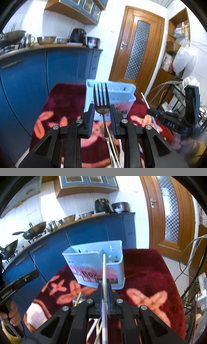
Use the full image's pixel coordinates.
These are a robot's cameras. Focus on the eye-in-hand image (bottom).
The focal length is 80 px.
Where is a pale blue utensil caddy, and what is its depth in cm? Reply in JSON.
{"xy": [95, 265], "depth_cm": 21.0}
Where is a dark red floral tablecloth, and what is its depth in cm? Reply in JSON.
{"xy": [149, 274], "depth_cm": 27.0}
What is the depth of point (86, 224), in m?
0.713
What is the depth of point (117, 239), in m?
1.098
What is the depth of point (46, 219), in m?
0.747
